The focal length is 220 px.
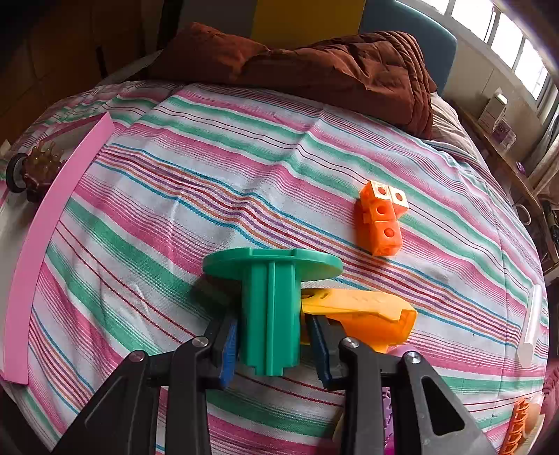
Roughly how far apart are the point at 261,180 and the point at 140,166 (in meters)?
0.113

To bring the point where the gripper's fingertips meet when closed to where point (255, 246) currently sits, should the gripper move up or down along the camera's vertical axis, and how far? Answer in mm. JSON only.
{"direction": "up", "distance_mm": 35}

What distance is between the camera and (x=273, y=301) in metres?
0.092

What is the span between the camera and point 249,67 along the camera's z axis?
0.222 meters

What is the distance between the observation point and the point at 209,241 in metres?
0.134

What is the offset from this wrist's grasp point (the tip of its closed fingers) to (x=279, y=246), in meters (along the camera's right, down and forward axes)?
(0.002, -0.035, 0.012)

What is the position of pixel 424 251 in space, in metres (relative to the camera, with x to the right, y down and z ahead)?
(0.132, 0.006, 0.156)

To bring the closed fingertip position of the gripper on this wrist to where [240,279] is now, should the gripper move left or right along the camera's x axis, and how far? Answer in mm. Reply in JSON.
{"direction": "left", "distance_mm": 20}

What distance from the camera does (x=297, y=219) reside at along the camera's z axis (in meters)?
0.153

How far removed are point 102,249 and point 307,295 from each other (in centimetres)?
14.4

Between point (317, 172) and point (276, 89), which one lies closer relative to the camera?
point (317, 172)

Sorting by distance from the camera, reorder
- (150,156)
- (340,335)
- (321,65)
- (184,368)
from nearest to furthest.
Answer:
(184,368), (340,335), (150,156), (321,65)

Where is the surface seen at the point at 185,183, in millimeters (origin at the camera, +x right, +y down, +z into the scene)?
(-71, -48, 155)

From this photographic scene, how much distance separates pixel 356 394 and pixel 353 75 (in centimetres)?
34.1

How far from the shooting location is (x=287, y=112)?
0.223 meters

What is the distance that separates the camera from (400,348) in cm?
11.0

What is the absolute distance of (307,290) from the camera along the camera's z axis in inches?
4.56

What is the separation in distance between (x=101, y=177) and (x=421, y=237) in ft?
0.999

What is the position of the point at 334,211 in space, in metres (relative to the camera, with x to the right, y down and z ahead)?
(0.047, -0.025, 0.161)

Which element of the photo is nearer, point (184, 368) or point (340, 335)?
point (184, 368)

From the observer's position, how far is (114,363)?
3.43 inches

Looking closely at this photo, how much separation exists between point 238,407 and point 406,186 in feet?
0.791

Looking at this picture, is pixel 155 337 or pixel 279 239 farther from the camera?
pixel 279 239

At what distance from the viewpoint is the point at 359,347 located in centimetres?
7.5

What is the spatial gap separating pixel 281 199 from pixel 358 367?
0.126 m

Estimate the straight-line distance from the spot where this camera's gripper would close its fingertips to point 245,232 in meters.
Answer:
0.050

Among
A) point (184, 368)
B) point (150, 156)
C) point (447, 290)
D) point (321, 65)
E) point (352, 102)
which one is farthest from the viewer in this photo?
point (352, 102)
